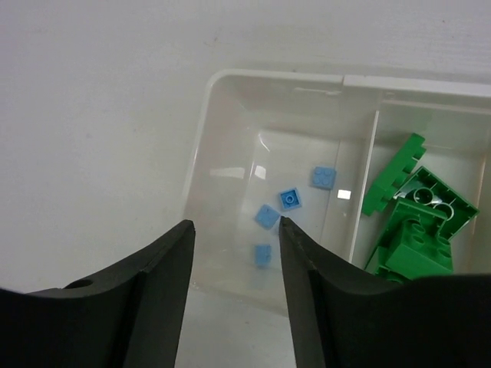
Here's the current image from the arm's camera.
Compared with the tiny light-blue plastic brick at 268,215, the green lego at 391,179 sits to the right in the photo.
For the small light blue brick at 324,175 to end up where the green lego at 391,179 is, the camera-frame move is 0.028 metres right, 0.004 metres down and 0.058 metres back.
